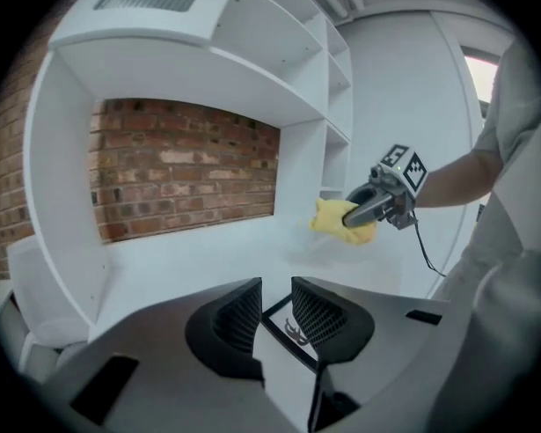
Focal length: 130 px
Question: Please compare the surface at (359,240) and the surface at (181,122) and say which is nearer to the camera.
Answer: The surface at (359,240) is closest.

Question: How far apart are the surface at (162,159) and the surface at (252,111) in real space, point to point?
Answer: My estimate is 35.7 centimeters.

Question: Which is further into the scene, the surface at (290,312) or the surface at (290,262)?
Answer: The surface at (290,262), I'd say.

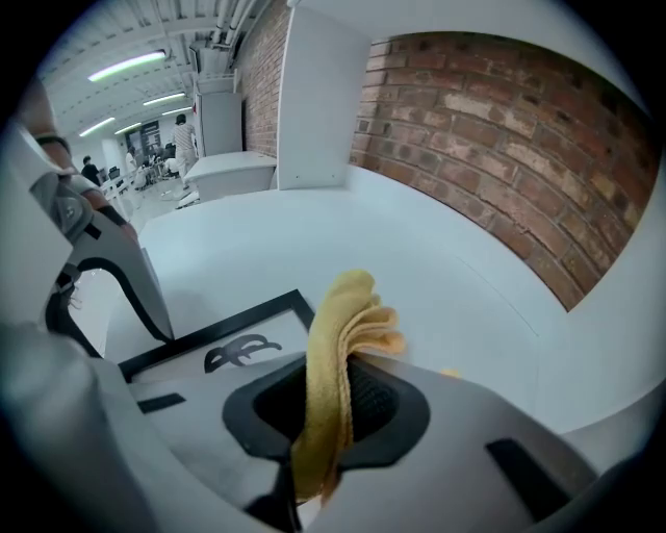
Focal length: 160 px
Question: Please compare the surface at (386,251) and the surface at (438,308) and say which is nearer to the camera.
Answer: The surface at (438,308) is closest.

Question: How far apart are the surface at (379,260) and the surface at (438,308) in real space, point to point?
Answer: My estimate is 10.7 centimeters.

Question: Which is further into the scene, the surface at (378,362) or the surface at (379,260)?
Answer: The surface at (379,260), I'd say.

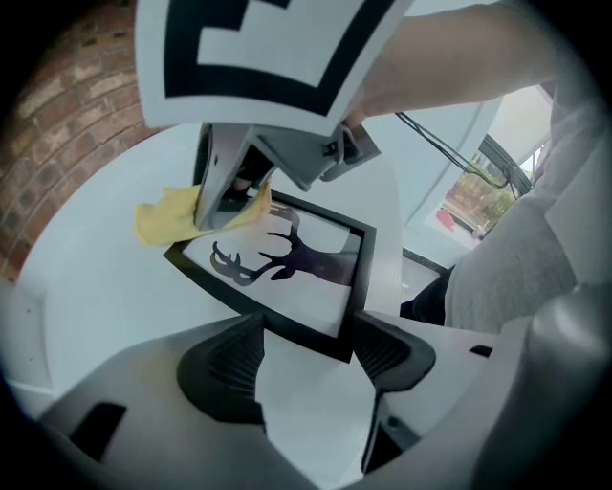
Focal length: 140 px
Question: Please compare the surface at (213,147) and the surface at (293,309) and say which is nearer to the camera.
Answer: The surface at (213,147) is closest.

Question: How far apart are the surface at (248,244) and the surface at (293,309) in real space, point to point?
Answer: My estimate is 8.1 centimeters.

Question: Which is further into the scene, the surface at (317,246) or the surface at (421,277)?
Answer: The surface at (421,277), I'd say.

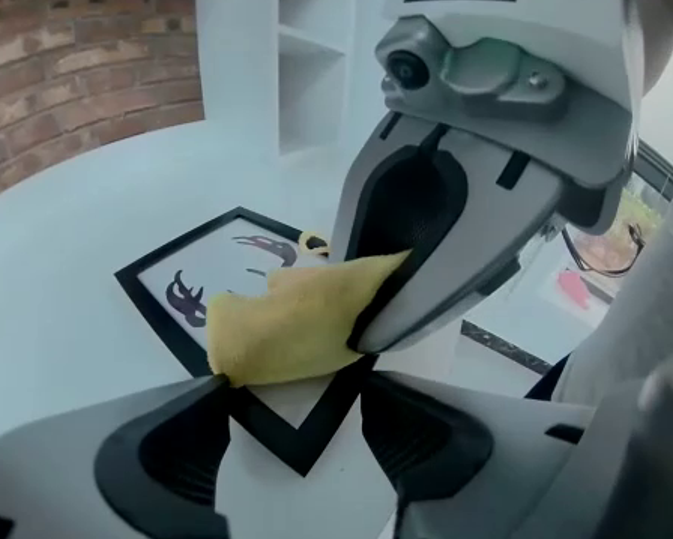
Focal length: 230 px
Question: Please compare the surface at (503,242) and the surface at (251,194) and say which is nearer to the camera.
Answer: The surface at (503,242) is closest.

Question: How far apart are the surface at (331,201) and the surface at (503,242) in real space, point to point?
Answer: My estimate is 24.1 centimeters.

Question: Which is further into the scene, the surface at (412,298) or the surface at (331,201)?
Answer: The surface at (331,201), I'd say.

